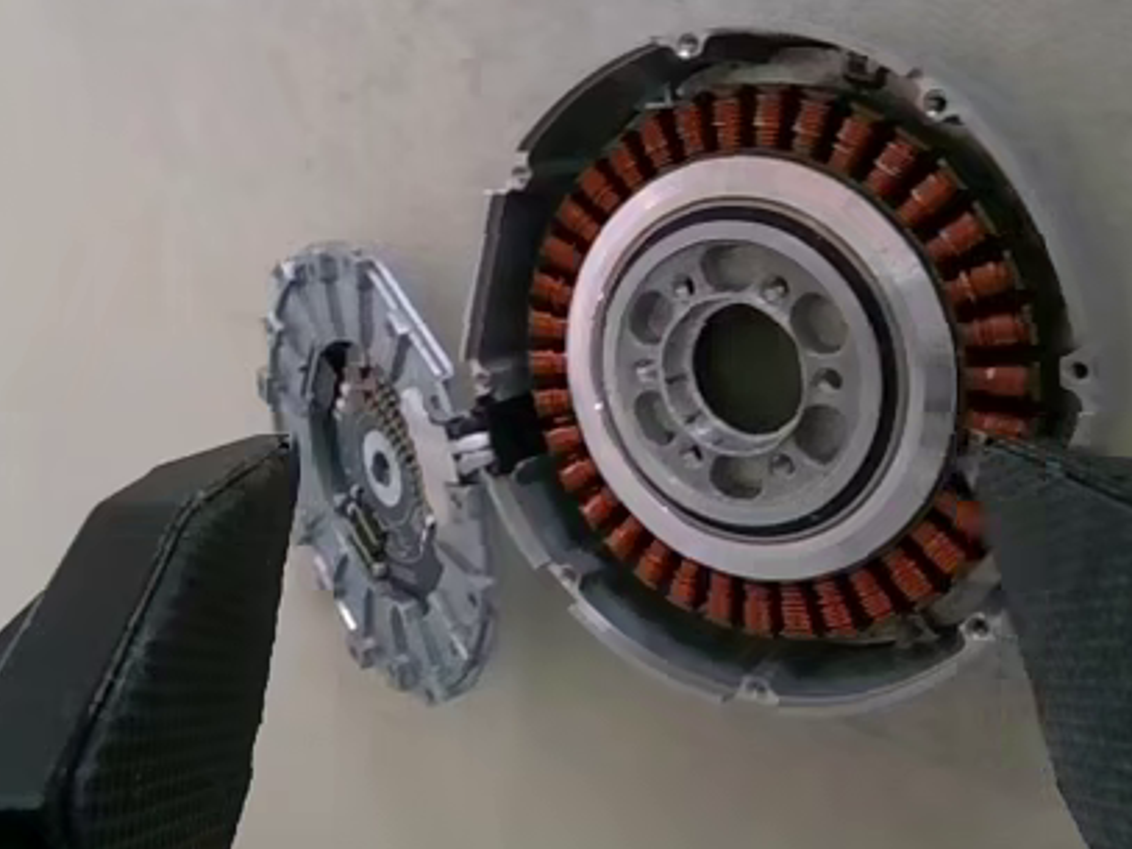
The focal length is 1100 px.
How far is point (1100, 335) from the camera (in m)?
0.14
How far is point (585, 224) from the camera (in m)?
0.15
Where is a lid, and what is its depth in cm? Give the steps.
Location: (390, 508)
Opposite edges: (332, 245), (441, 699)
Size in the image = sqrt((441 - 332)**2 + (699 - 245)**2) = 467 px
Actual size ~ 8.2 cm
Distance from the camera = focal length * actual size / size in the image = 1100 * 8.2 / 467 = 19.3 cm
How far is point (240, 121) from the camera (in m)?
0.24
